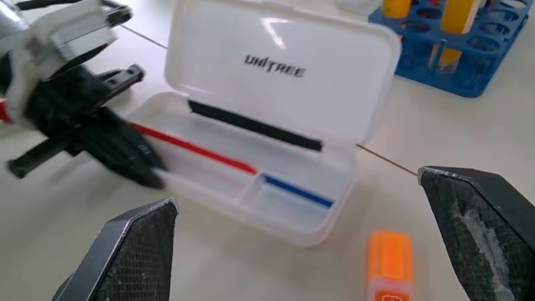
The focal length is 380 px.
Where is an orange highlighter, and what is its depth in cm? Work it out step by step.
Location: (392, 283)
Opposite edges: (367, 287), (412, 287)
Span in the image = 412 - 367 = 45 px
Real span: about 2.8 cm
Distance from the camera = focal length * real span / span in the image = 380 * 2.8 / 45 = 23.6 cm
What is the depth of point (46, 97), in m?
0.263
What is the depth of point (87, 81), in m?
0.285
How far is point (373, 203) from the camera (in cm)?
28.6
